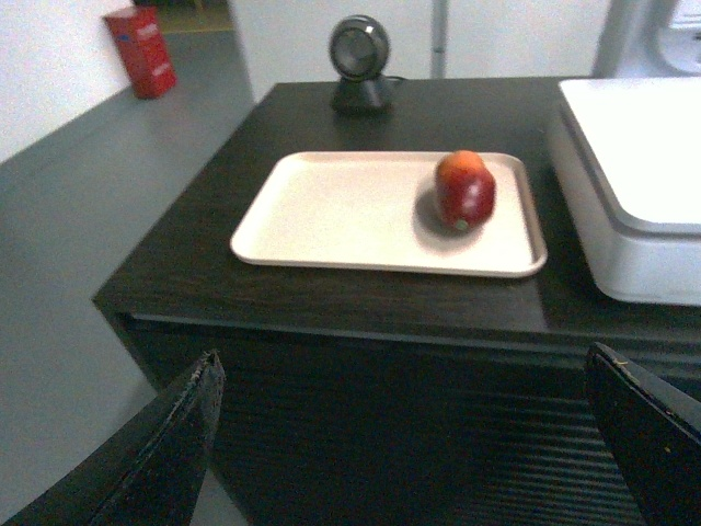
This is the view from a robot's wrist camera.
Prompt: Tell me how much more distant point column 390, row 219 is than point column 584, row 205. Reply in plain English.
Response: I'd say 89 mm.

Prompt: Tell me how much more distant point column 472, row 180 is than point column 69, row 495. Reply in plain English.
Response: I'd say 354 mm.

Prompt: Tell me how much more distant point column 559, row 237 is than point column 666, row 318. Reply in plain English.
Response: I'd say 85 mm.

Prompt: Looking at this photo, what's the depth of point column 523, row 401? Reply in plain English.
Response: 392 mm, roughly.

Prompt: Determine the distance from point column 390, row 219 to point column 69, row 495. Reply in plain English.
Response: It's about 429 mm.

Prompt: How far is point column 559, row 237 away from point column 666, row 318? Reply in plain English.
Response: Around 120 mm, point to point.

